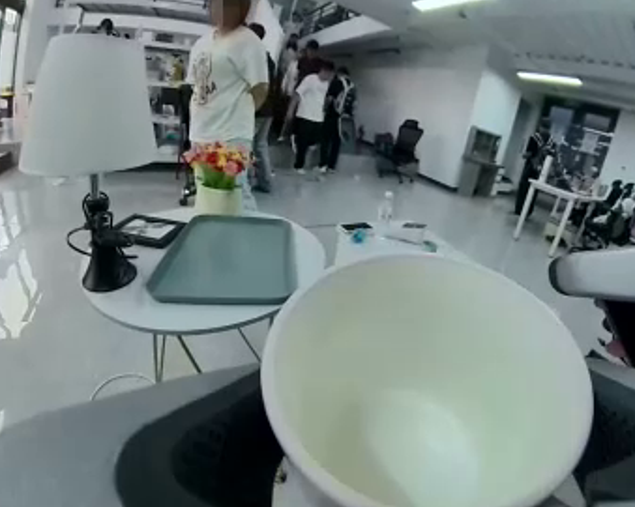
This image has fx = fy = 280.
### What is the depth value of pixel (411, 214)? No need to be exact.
I'd estimate 3.16 meters.

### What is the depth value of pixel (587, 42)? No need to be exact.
I'd estimate 1.90 meters.

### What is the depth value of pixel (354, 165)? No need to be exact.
I'd estimate 4.72 meters.

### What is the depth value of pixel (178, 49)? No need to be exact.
I'd estimate 2.77 meters.

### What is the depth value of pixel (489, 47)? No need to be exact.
I'd estimate 3.28 meters.

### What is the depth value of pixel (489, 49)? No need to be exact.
I'd estimate 3.28 meters.

